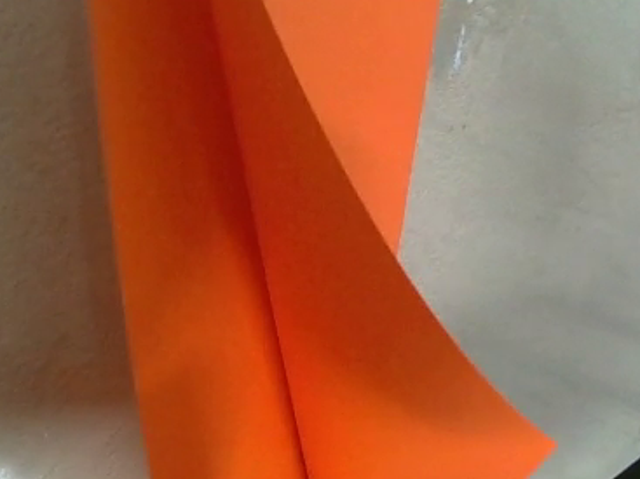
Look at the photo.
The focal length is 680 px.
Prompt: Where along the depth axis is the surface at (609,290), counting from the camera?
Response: The surface at (609,290) sits about 30.4 centimeters away.

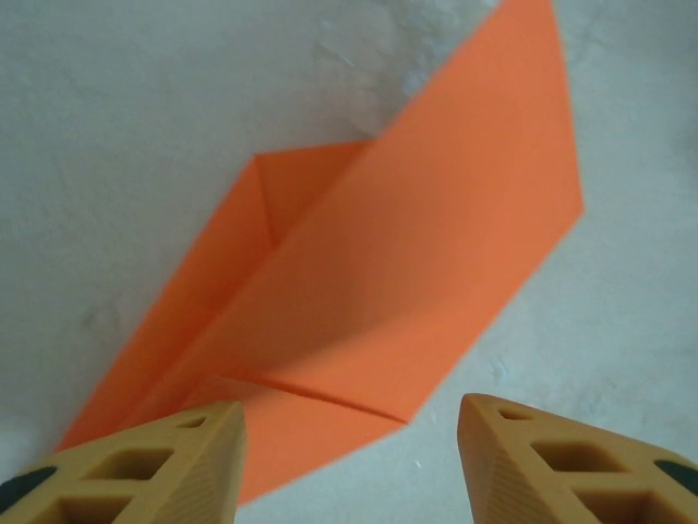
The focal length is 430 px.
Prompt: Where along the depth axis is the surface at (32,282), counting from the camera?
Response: The surface at (32,282) sits about 9.5 centimeters away.

